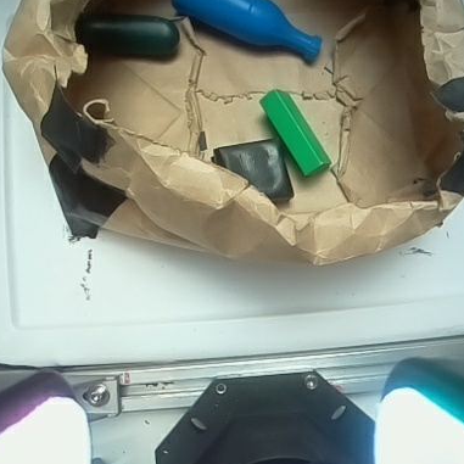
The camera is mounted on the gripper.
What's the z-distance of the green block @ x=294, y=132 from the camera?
26.8 cm
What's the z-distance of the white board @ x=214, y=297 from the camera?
28.8 cm
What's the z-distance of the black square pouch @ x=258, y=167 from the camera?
26.8 cm
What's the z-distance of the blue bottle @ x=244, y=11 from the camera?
27.5 cm
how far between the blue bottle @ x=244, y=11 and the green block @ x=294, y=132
9.5 cm
